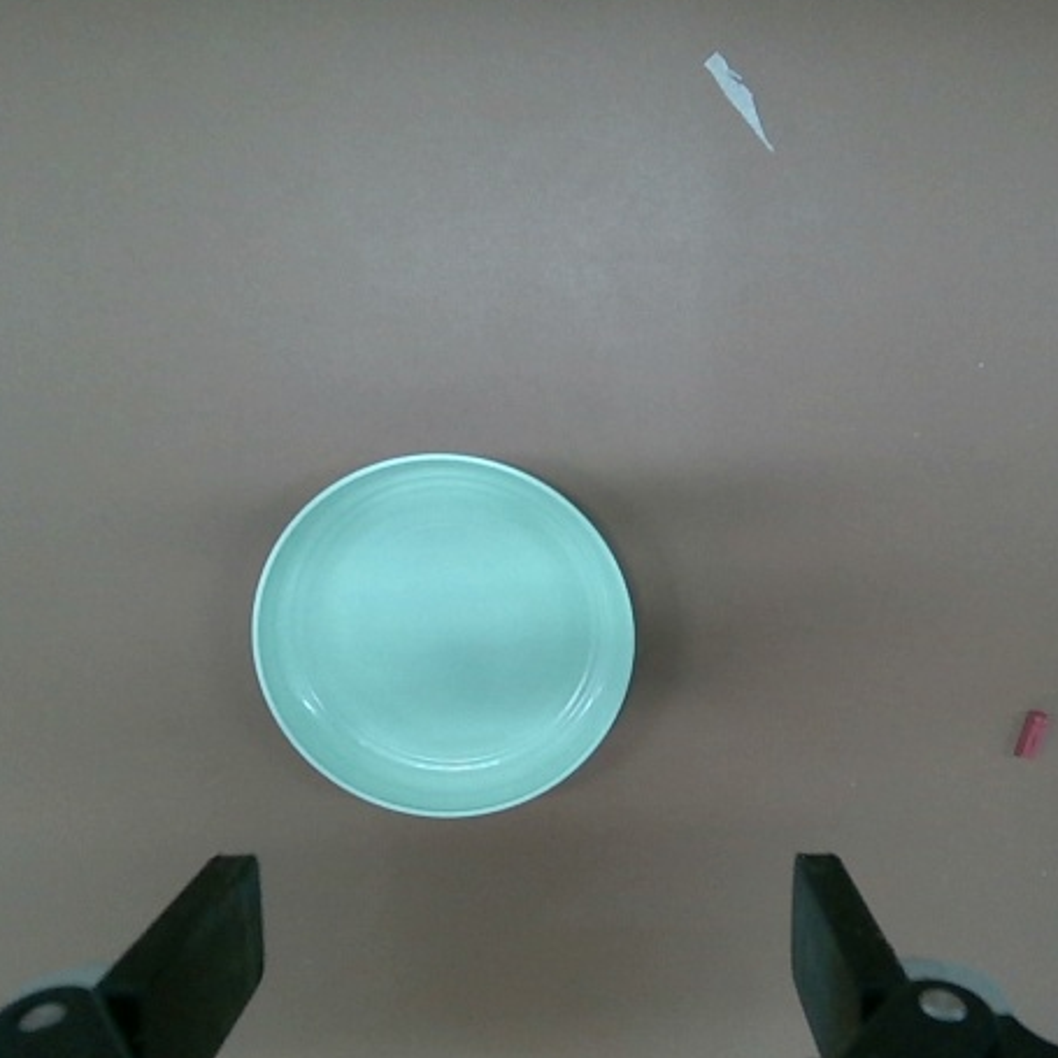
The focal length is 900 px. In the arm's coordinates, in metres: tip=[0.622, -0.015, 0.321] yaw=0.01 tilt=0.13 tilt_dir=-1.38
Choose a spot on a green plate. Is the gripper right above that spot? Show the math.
Green plate: at (447, 626)
Where the gripper would land: (551, 521)
Offset right in the picture ~ -0.059 m
Offset up in the picture ~ -0.057 m
Picture right, in the arm's axes = (cos(yaw), sin(yaw)) = (cos(0.01), sin(0.01)) = (1.000, 0.010)
Picture up, in the arm's axes = (-sin(yaw), cos(yaw)) = (-0.010, 1.000)
Move = offset right * picture right + offset up * picture up = -0.059 * (1.000, 0.010) + (-0.057) * (-0.010, 1.000) = (-0.058, -0.058) m
New position = tip + move = (0.622, -0.015) + (-0.058, -0.058) = (0.564, -0.073) m
Length of the move = sqrt((-0.058)**2 + (-0.058)**2) = 0.082 m
Lined up (within 0.02 m)? 0.082 >= 0.02, so no
